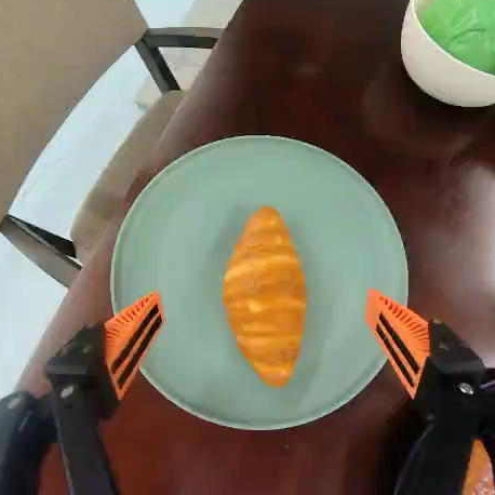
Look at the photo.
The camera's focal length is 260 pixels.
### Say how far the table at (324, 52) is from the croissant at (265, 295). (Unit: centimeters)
Around 32.0 centimeters.

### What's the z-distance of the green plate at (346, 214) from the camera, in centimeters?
About 25.1 centimeters from the camera.

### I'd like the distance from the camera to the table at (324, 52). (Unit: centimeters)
Roughly 32.3 centimeters.

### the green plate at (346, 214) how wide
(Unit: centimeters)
25.8 centimeters or so.

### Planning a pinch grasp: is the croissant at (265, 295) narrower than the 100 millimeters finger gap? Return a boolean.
true

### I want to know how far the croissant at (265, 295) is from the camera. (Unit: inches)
7.5 inches, roughly.

